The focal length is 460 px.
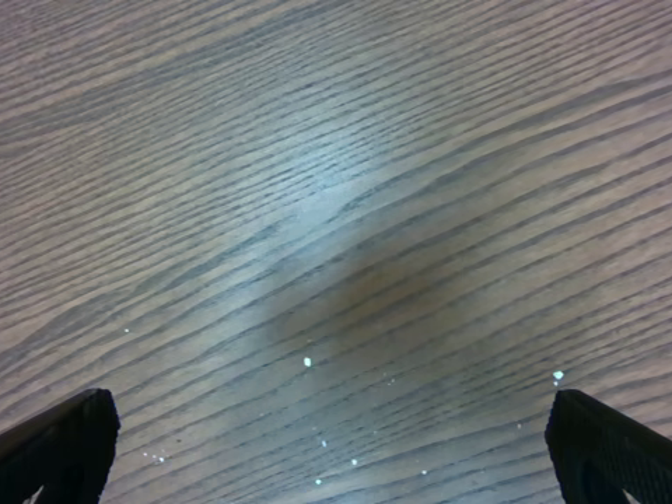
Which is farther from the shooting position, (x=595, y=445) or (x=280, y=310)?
(x=280, y=310)

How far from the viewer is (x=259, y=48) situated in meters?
0.21

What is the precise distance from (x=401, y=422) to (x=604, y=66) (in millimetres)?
188

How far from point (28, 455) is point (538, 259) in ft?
0.66

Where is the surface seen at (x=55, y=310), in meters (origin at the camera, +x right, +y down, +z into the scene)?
(-0.140, 0.029, 0.222)

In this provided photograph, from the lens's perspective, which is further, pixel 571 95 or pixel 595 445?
pixel 571 95

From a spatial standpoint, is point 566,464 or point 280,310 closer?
point 566,464

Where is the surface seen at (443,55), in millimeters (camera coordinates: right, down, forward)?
(49, -90, 208)

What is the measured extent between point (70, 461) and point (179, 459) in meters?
0.16

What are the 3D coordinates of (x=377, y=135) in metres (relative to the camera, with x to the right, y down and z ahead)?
(0.019, -0.054, 0.211)

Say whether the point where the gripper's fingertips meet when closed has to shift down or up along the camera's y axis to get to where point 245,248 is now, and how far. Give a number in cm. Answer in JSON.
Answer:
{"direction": "up", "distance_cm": 3.6}

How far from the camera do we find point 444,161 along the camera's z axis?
0.690ft

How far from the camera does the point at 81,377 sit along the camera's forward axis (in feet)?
0.73

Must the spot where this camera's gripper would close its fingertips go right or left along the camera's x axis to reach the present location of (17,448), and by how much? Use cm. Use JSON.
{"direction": "left", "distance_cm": 4.5}

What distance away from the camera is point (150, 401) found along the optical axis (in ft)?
0.72

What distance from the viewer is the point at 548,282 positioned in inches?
8.28

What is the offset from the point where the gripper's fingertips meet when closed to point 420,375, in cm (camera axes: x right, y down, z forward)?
(4.2, 2.4, 12.0)

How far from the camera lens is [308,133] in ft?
0.70

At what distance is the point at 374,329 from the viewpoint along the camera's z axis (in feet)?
0.70

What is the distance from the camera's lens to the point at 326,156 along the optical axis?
213 millimetres

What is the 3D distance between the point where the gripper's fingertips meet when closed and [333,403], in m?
0.13

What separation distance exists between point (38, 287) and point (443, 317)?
199 mm

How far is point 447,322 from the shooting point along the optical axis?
21.3cm

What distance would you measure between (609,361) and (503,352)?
0.05 meters

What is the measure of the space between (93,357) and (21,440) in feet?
0.56
